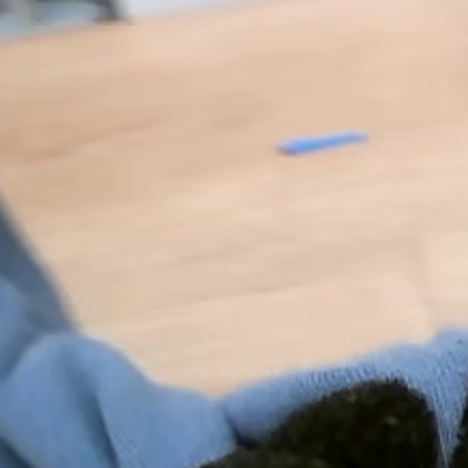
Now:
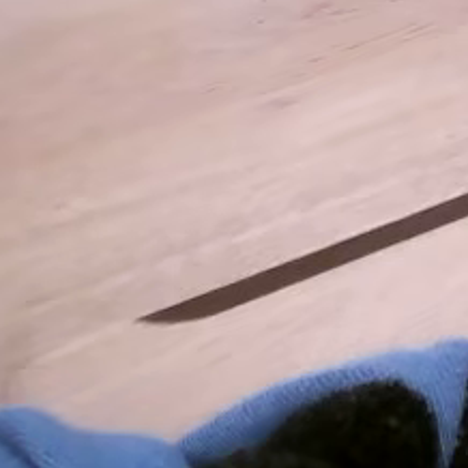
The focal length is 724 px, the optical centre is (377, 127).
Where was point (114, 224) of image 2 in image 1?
[457, 176]
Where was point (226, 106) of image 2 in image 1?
out of view
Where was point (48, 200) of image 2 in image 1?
[410, 156]
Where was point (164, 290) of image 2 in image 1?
out of view
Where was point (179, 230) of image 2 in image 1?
out of view
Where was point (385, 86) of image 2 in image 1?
out of view
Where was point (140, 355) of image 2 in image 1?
out of view
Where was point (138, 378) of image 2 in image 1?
out of view
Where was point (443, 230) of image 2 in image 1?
out of view
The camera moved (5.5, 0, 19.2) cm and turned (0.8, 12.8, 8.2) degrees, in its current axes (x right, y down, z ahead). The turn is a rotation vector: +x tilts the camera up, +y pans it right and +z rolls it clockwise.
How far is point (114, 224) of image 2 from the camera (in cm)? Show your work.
Match in image 1: (457, 176)
Lens distortion: small
Without the rotation = (457, 176) rotated by (-0.8, -12.8, -8.2) degrees = (302, 186)
Disparity in x = 302 - 114 = 188 px
Pixels from centre = 302 - 377 = -75 px
Depth = (focal length * move right - pixels from centre * move ahead) / disparity = (724 * 5.5 - (-75) * 19.2) / 188 = (3982 - (-1440)) / 188 = 5422 / 188 = 28.8 cm
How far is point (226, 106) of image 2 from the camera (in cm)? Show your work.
Match in image 1: out of view, so can't triangulate
Depth by eye: about 37.1 cm
